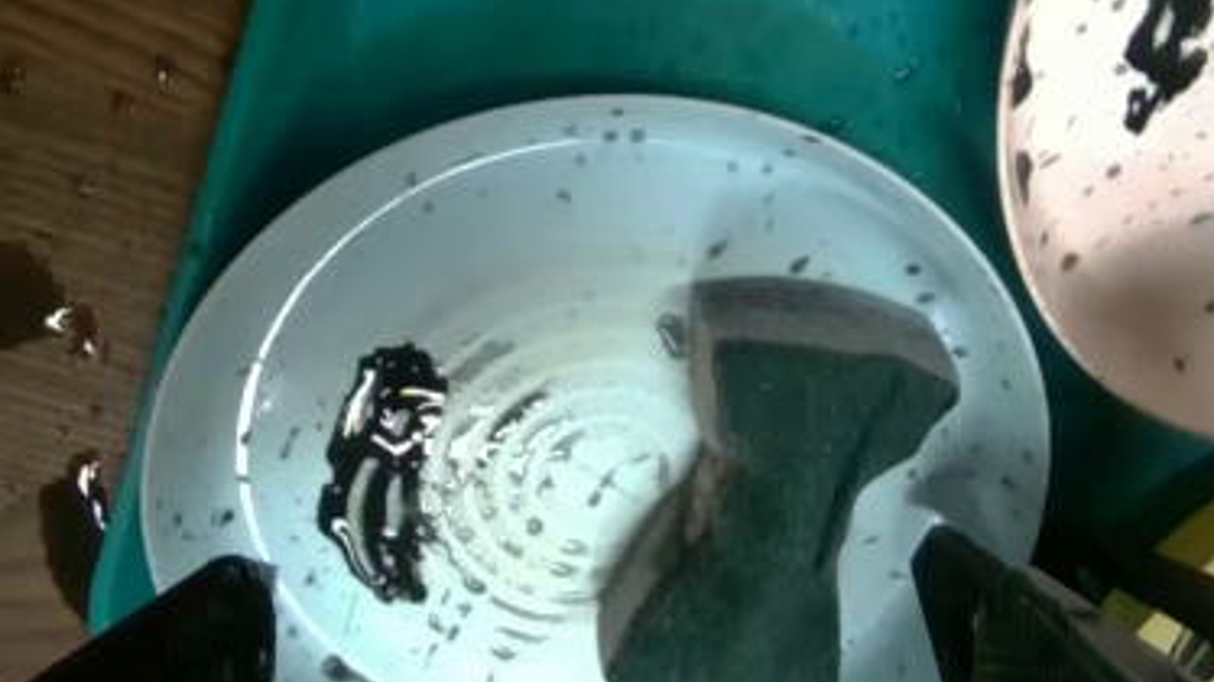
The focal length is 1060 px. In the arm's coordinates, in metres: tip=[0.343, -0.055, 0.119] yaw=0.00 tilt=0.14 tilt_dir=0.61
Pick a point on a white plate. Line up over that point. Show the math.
White plate: pixel (511, 241)
Where the gripper would land: (548, 187)
Gap right in the picture ≈ -0.008 m
Gap up in the picture ≈ -0.012 m
Picture right, in the arm's axes = (cos(yaw), sin(yaw)) = (cos(0.00), sin(0.00)) = (1.000, 0.000)
Picture up, in the arm's axes = (-sin(yaw), cos(yaw)) = (0.000, 1.000)
Move = gap right · picture right + gap up · picture up = -0.008 · (1.000, 0.000) + (-0.012) · (0.000, 1.000) = (-0.008, -0.012) m
New position = tip + move = (0.343, -0.055) + (-0.008, -0.012) = (0.335, -0.067) m
Distance to move = √((-0.008)² + (-0.012)²) = 0.014 m
Lined up to begin with (within 0.02 m)? 0.014 < 0.02, so yes
